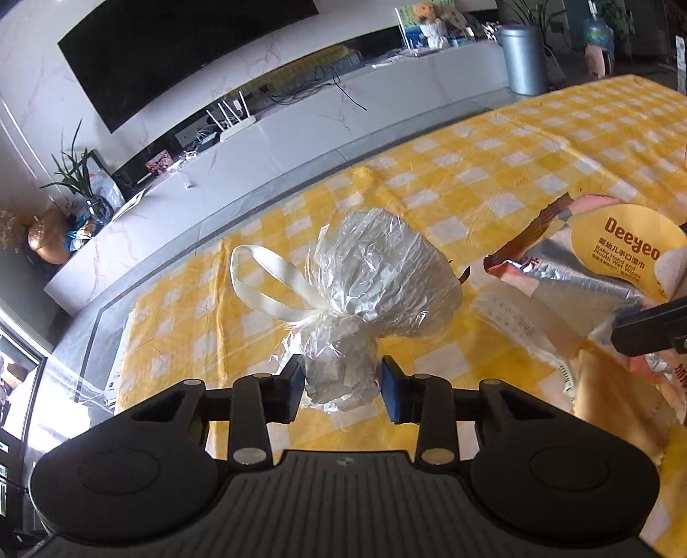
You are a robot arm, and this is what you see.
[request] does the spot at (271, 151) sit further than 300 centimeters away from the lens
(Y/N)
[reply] N.
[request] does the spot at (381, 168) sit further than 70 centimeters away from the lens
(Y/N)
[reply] N.
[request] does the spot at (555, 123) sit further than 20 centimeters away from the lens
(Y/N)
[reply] Y.
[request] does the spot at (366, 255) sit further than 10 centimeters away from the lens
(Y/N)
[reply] Y.
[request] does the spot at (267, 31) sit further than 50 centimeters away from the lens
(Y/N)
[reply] Y.
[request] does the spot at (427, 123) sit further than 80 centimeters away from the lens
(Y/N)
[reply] Y.
